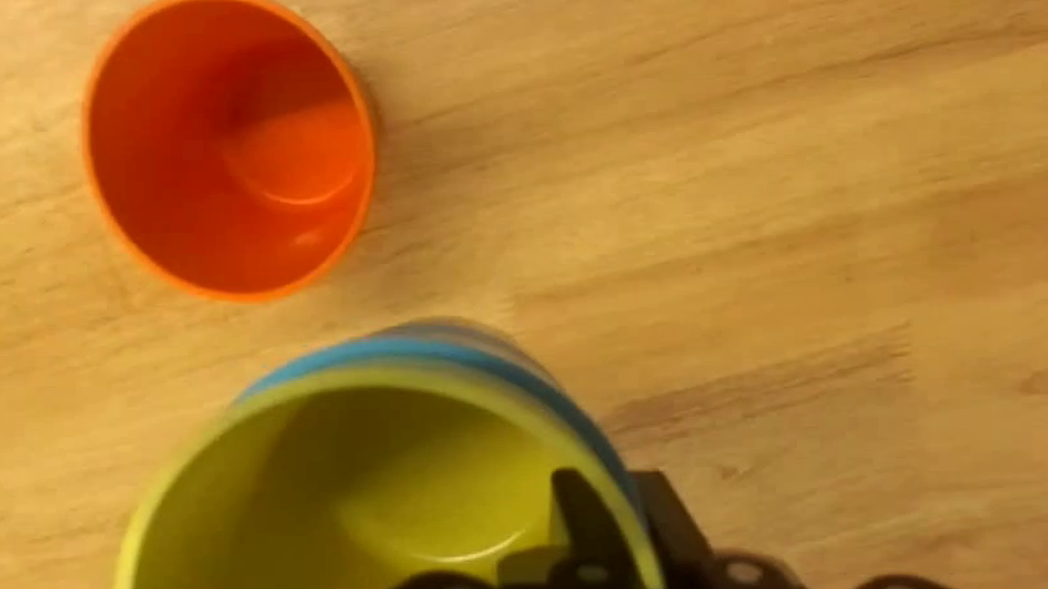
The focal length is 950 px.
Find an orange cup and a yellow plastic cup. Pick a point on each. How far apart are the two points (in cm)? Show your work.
Orange cup: at (227, 110), depth ≈ 32.2 cm
Yellow plastic cup: at (364, 479), depth ≈ 22.1 cm
Offset in the image plane ≈ 13.1 cm
Depth offset = 32.2 − 22.1 = 10.1 cm
Distance = √(offset in the image plane² + depth offset²) = √(13.1² + 10.1²) = 16.5 cm
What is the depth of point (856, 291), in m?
0.329
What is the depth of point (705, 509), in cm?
36.5
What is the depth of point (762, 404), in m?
0.348
